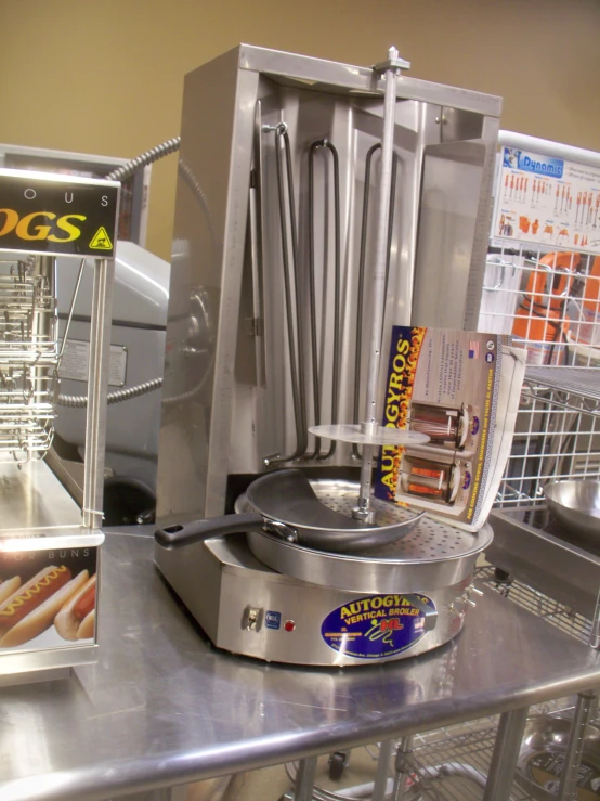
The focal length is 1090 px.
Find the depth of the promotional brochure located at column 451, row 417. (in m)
around 1.593 metres
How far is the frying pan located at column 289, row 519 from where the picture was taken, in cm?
around 147.0 centimetres
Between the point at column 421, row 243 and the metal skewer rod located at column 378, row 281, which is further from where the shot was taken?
the point at column 421, row 243
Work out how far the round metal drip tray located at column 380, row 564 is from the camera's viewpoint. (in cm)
around 142.2 centimetres
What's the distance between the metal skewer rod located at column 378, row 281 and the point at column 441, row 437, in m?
around 0.262 metres
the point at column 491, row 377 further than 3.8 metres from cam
no
